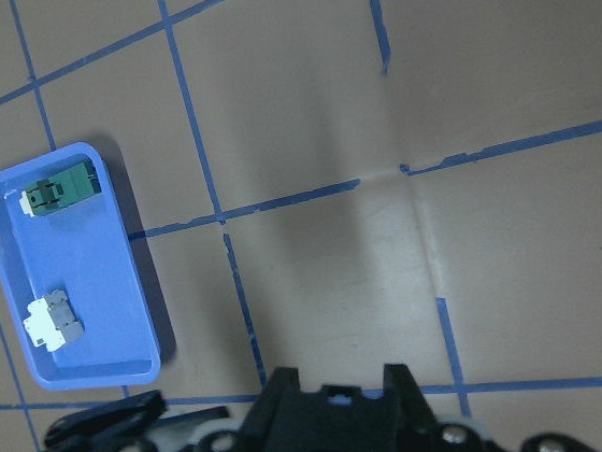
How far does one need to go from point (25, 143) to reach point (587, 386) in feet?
2.52

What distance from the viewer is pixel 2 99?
0.72 meters

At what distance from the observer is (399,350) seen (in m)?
0.56

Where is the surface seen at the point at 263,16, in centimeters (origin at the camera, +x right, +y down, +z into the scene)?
(-4.0, -22.8, 53.9)

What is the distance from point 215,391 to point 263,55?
0.43 meters

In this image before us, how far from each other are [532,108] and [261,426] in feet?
1.42

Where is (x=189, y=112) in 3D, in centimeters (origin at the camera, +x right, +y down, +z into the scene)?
(-13.4, -13.7, 60.1)

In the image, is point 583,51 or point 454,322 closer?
point 583,51

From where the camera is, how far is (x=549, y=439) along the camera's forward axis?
0.11 meters

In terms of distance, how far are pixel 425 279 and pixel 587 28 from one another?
0.28m

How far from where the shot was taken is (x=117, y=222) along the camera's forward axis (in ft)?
2.11

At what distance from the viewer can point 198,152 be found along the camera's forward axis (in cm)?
60.7

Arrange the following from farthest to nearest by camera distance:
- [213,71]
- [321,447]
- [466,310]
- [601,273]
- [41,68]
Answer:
[41,68], [213,71], [466,310], [601,273], [321,447]

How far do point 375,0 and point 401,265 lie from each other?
10.67 inches

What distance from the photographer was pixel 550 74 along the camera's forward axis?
0.45 meters

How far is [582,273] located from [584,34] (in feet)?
0.71

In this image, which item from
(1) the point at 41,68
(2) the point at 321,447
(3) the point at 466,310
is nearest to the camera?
(2) the point at 321,447

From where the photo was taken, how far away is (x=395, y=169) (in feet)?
1.70

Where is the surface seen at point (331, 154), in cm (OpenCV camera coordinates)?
(3.3, -7.8, 54.1)

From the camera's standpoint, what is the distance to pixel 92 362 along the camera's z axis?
0.75 meters

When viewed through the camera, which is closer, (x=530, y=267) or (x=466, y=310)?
(x=530, y=267)

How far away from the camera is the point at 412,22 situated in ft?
1.58

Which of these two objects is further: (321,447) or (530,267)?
(530,267)
